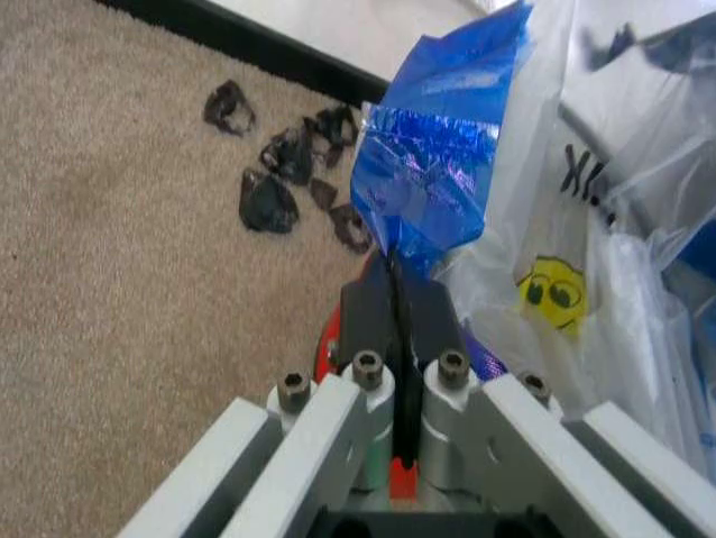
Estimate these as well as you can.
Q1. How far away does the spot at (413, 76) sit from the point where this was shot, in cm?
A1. 16.2 cm

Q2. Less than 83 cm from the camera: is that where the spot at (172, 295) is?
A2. Yes

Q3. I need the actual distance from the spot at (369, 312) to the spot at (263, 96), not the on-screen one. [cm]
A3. 44.7 cm

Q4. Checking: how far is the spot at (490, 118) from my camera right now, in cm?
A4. 13.6 cm

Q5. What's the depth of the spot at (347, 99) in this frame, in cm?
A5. 54.9 cm

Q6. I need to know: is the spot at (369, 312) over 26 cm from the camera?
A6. No

